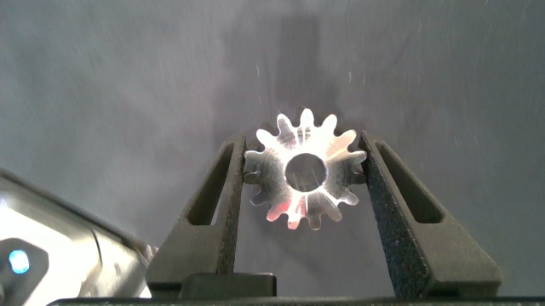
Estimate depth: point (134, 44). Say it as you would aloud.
one hundred seventy-seven millimetres
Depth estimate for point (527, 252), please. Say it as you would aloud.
two hundred thirty-seven millimetres
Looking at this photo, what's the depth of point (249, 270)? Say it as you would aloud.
two hundred fifty-two millimetres
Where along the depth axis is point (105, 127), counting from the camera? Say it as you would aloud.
two hundred one millimetres
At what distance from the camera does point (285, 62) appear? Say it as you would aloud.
one hundred seventy-nine millimetres
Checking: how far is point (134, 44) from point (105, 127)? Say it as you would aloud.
sixty-six millimetres
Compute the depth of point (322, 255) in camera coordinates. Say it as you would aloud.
two hundred forty-four millimetres
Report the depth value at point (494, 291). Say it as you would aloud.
sixty-two millimetres
